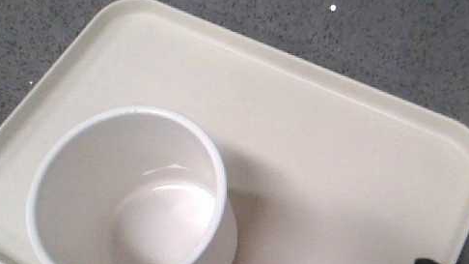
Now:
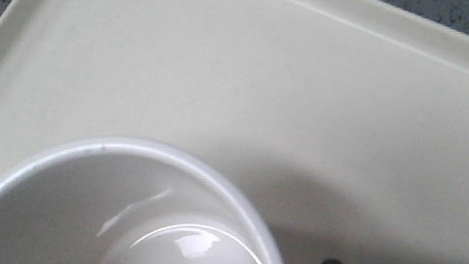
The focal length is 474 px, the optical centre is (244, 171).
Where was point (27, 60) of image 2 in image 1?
[73, 88]
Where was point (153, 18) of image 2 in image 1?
[158, 65]
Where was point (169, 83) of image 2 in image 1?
[166, 103]
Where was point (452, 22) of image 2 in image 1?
[342, 72]
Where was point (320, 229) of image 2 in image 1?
[258, 190]
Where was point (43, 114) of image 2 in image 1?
[83, 121]
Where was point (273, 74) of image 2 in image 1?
[233, 99]
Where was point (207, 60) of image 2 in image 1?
[192, 90]
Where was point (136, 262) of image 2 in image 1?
[140, 210]
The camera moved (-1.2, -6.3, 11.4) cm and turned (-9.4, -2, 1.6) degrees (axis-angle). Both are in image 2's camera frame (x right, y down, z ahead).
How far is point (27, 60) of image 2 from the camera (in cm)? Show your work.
Same point in image 1: (73, 88)
Lens distortion: small
Without the rotation = (73, 88) rotated by (9.4, 2, -1.6) degrees = (81, 11)
Parallax in x = 81 − 27 = 54 px
Pixels from centre = 81 − 244 = -163 px
Depth = (focal length × move right − pixels from centre × move ahead) ÷ parallax = (474 × (-1.2) − (-163) × 11.4) ÷ 54 = (-568.8 − (-1858.2)) ÷ 54 = 1289.4 ÷ 54 = 23.9 cm
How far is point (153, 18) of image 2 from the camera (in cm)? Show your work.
Same point in image 1: (158, 65)
Lens distortion: small
Without the rotation = (158, 65) rotated by (9.4, 2, -1.6) degrees = (167, -17)
Parallax in y = -17 − 18 = -35 px
Pixels from centre = -17 − 171 = -188 px
Depth = (focal length × move down − pixels from centre × move ahead) ÷ parallax = (474 × (-6.3) − (-188) × 11.4) ÷ (-35) = (-2986.2 − (-2143.2)) ÷ (-35) = -843 ÷ (-35) = 24.1 cm
